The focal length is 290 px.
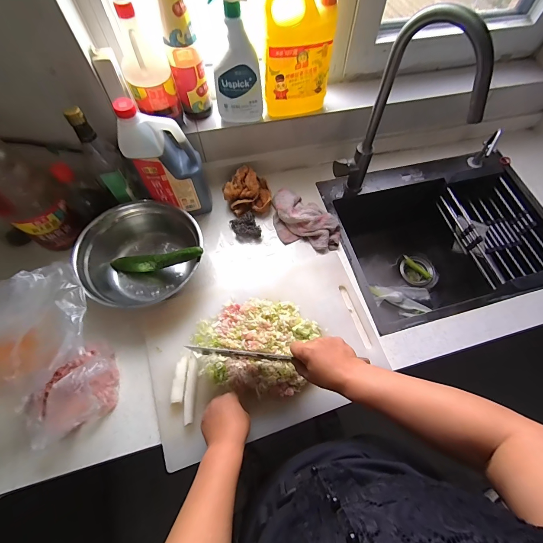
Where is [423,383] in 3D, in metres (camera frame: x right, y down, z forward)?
(0.210, 0.156, 0.384)

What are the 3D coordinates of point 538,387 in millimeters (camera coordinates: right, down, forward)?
(1216, 526, 1231)

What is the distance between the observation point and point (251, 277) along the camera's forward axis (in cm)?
70.0

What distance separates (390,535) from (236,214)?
2.285ft

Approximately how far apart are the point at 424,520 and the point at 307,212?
630 mm

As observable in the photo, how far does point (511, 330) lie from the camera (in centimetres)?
62.3

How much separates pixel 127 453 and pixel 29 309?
0.303 metres

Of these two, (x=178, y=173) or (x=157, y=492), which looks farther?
(x=157, y=492)

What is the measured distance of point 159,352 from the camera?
0.610 m

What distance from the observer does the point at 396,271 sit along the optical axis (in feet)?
3.189

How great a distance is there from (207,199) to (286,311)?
355mm

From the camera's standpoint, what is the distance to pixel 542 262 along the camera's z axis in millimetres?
792

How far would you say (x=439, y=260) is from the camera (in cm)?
112.5

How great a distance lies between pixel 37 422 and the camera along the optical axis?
517 mm

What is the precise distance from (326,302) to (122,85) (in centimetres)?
61.9

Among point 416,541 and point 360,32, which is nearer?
point 416,541

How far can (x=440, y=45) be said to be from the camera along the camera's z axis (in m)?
0.846

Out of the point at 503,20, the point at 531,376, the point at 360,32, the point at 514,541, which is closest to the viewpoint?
the point at 514,541

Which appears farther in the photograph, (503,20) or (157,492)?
(157,492)

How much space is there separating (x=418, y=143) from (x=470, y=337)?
631 mm

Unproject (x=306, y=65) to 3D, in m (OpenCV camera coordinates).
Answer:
(0.077, -0.442, 0.658)

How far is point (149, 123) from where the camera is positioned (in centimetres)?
59.3

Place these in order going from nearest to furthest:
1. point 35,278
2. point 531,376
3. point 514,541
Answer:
1. point 514,541
2. point 35,278
3. point 531,376
